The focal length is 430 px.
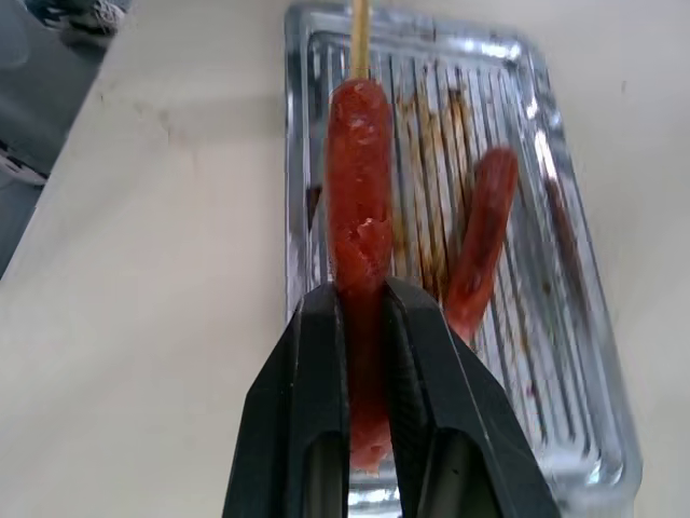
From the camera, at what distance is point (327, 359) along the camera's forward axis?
0.066 metres

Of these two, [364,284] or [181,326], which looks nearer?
[364,284]

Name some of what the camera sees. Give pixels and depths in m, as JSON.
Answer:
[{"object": "held sausage", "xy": [358, 227], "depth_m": 0.091}]

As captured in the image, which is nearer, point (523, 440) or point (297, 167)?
point (523, 440)

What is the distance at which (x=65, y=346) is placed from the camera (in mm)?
155

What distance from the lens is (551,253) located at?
20.4 centimetres

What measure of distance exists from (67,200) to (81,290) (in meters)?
0.037

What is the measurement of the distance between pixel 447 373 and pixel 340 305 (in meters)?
0.029

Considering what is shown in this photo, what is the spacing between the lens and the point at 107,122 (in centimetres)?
17.9

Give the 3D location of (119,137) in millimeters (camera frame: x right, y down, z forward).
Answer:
(-93, -50, 179)

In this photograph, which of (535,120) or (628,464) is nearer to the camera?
(628,464)

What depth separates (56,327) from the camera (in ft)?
0.512

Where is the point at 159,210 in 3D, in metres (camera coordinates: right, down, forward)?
(-0.074, -0.019, 0.177)

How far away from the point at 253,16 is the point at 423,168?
0.372ft

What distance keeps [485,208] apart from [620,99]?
137mm

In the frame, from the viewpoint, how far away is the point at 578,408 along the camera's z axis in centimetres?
18.3

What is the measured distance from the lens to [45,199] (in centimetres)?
16.3

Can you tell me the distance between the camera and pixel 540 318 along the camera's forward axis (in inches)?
7.63
